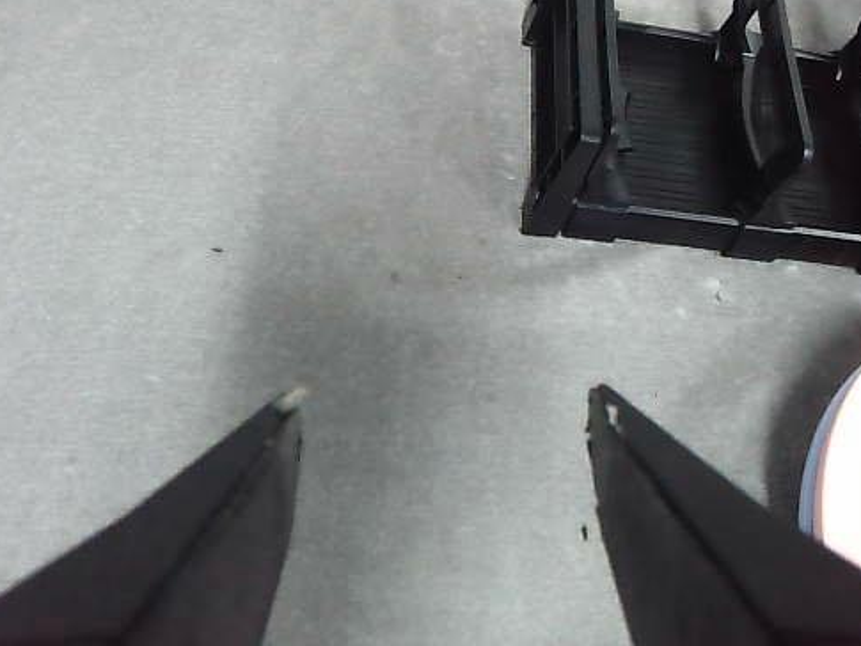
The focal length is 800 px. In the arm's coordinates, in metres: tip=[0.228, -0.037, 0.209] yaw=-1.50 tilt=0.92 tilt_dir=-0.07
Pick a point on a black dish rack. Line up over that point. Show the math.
Black dish rack: pixel (718, 141)
Where the gripper would land: (356, 583)
Gap right in the picture ≈ 0.163 m
Gap up in the picture ≈ 0.198 m
Picture right, in the arm's axes = (cos(yaw), sin(yaw)) = (cos(-1.50), sin(-1.50)) = (0.071, -0.997)
Picture up, in the arm's axes = (-sin(yaw), cos(yaw)) = (0.997, 0.071)
Move = gap right · picture right + gap up · picture up = 0.163 · (0.071, -0.997) + 0.198 · (0.997, 0.071) = (0.209, -0.148) m
Goal = tip + move = (0.228, -0.037) + (0.209, -0.148) = (0.437, -0.185) m
Length of the move = √(0.209² + (-0.148)²) = 0.256 m
Already lined up (within 0.02 m)? 0.256 ≥ 0.02, so no
